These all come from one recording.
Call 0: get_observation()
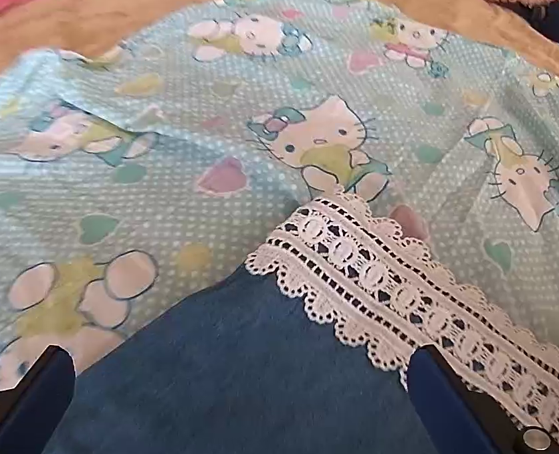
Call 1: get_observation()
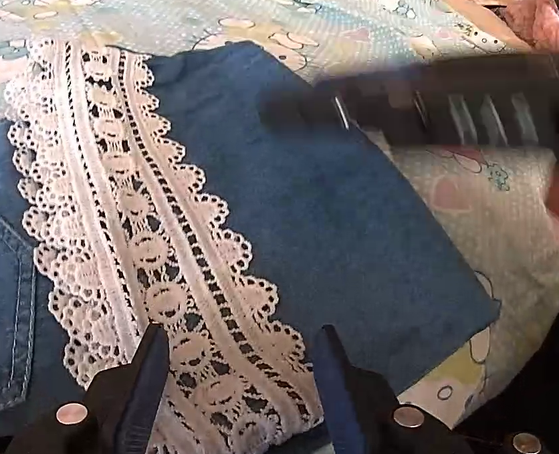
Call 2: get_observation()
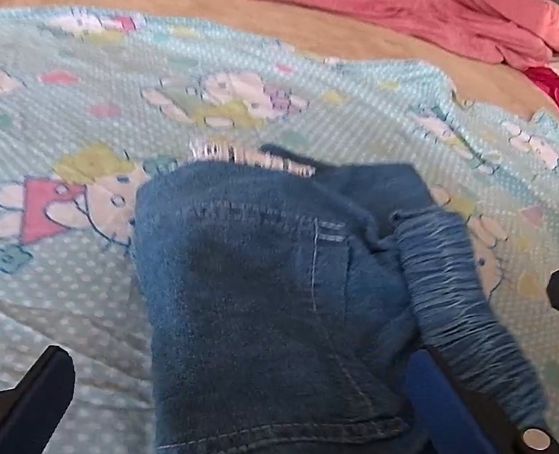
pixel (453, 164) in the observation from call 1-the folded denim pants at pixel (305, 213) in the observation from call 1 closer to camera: the folded denim pants at pixel (305, 213) in the observation from call 1
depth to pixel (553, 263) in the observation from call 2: 303 mm
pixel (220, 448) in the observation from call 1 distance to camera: 103 mm
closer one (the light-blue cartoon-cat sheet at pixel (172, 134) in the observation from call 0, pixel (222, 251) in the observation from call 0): pixel (222, 251) in the observation from call 0
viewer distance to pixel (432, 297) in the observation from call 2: 150 mm
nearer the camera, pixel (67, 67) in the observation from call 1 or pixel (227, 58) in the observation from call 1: pixel (67, 67) in the observation from call 1
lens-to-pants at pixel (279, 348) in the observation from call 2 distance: 129 mm
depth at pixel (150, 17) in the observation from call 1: 307 mm
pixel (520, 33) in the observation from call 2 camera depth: 931 mm
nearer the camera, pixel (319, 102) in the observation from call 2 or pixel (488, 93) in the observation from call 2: pixel (319, 102) in the observation from call 2
